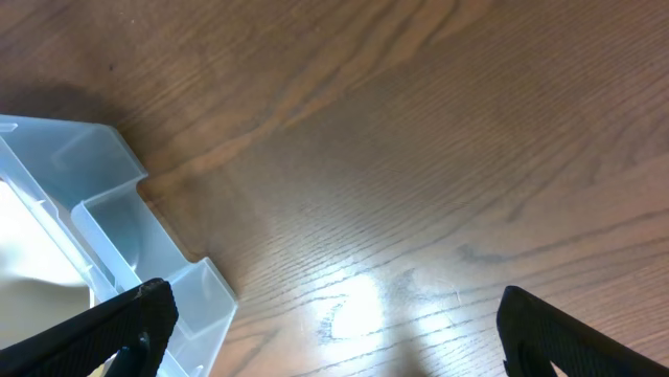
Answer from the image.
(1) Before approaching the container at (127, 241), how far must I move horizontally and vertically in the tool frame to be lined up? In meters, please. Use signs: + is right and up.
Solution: (-0.201, -0.114)
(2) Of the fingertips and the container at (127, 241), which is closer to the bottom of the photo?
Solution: the fingertips
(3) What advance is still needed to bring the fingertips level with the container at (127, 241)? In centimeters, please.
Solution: 20.5
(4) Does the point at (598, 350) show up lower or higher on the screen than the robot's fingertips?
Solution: lower
